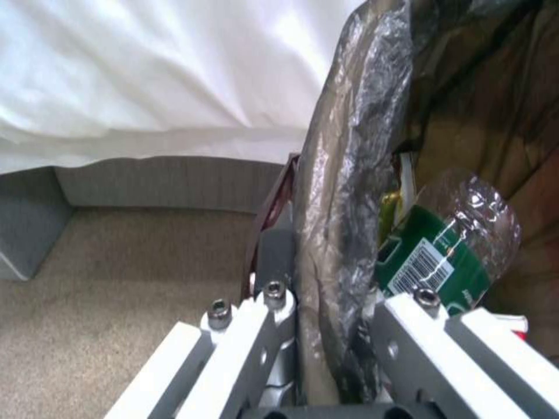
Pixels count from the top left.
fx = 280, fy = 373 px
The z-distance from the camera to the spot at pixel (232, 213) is 0.601 m.
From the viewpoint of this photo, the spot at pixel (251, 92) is 0.243 m away.
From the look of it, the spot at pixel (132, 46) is 0.228 m from the camera.
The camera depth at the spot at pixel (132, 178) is 0.532 m.
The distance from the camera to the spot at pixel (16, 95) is 0.250 m.
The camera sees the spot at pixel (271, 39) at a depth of 0.222 m.
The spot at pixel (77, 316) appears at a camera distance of 0.456 m.
